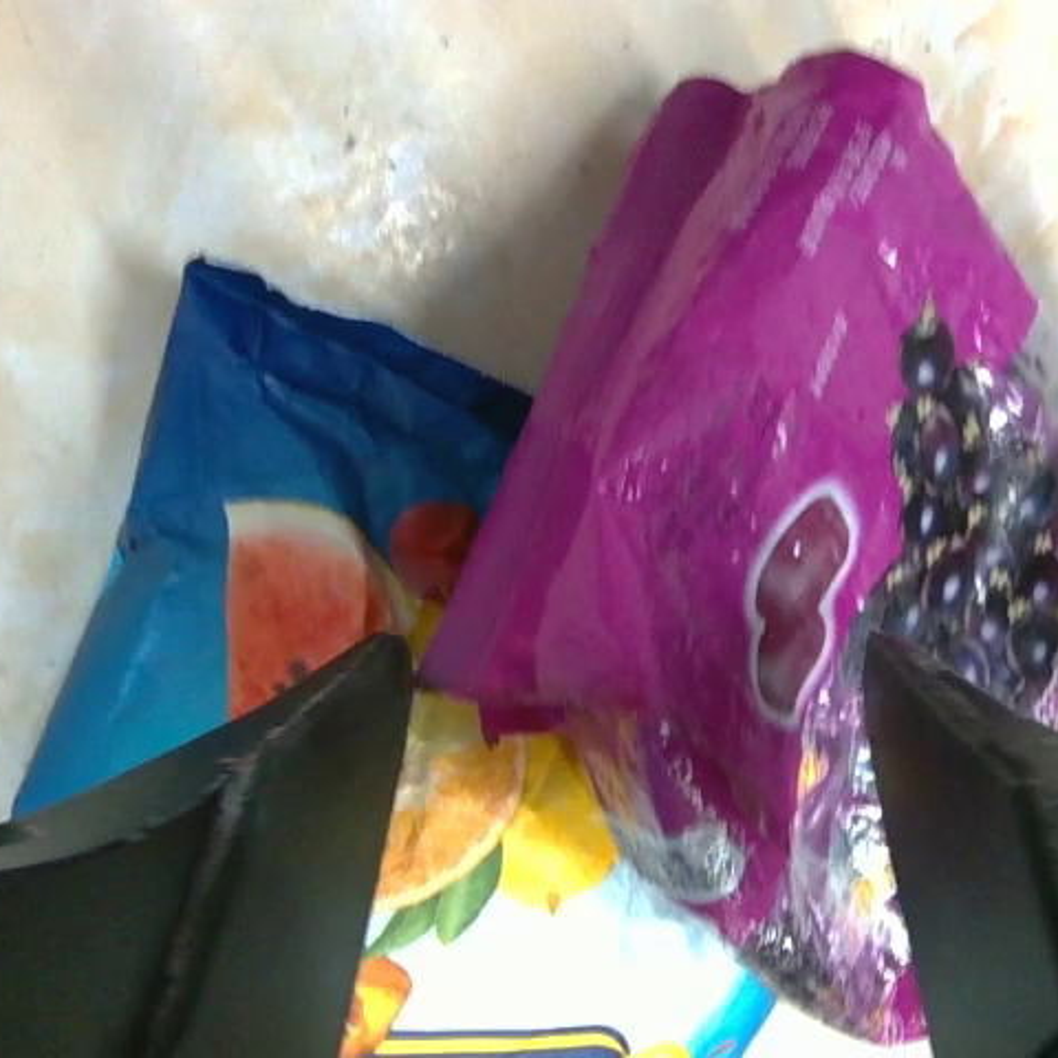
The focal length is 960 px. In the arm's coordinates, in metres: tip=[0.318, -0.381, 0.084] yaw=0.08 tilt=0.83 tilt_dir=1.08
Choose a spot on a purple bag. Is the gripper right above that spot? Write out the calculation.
Purple bag: at (816, 468)
Spot straight below the gripper: (482, 567)
Error right in the picture ≈ 0.024 m
Error up in the picture ≈ 0.029 m
Picture right, in the arm's axes = (cos(yaw), sin(yaw)) = (cos(0.08), sin(0.08)) = (0.997, 0.080)
Picture up, in the arm's axes = (-sin(yaw), cos(yaw)) = (-0.080, 0.997)
Move = error right · picture right + error up · picture up = 0.024 · (0.997, 0.080) + 0.029 · (-0.080, 0.997) = (0.022, 0.031) m
Goal = tip + move = (0.318, -0.381) + (0.022, 0.031) = (0.340, -0.350) m
Distance to move = √(0.022² + 0.031²) = 0.038 m
Lined up (within 0.02 m)? 0.038 ≥ 0.02, so no
